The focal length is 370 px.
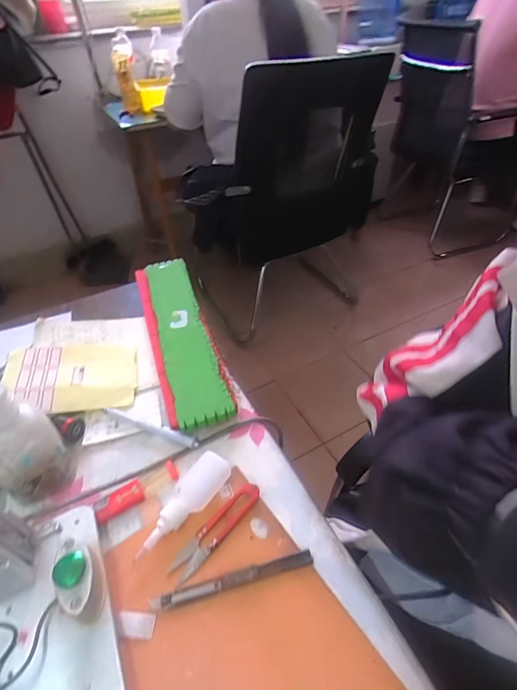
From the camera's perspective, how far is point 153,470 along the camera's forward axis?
0.39 m

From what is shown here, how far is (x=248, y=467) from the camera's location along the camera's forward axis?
393mm

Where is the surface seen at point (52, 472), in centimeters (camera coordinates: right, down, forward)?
(-20.6, 12.7, 37.1)

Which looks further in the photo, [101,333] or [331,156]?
[331,156]

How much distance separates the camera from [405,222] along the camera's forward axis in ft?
7.04

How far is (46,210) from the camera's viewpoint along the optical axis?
5.784 ft

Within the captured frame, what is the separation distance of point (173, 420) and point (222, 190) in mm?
842

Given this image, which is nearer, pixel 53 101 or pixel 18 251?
pixel 53 101

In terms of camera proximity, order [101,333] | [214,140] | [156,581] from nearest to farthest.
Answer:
[156,581] < [101,333] < [214,140]

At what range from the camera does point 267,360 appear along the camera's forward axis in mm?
1479

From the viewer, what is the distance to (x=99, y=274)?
75.81 inches

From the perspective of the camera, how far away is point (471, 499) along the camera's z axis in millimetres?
164

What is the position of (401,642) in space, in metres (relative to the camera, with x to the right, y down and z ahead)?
(0.107, 0.223, 0.279)

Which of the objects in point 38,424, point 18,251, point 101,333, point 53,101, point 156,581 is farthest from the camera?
point 18,251

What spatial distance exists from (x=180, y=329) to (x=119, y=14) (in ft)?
4.22

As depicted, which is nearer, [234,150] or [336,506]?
[336,506]

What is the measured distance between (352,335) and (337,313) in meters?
0.16

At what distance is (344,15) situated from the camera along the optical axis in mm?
1385

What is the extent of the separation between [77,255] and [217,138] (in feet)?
3.34

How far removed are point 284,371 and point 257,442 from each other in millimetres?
1031

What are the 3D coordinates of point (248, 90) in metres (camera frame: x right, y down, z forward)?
(-0.024, -0.607, 0.887)

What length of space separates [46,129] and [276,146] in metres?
1.01

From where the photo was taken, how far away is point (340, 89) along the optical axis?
3.144 feet
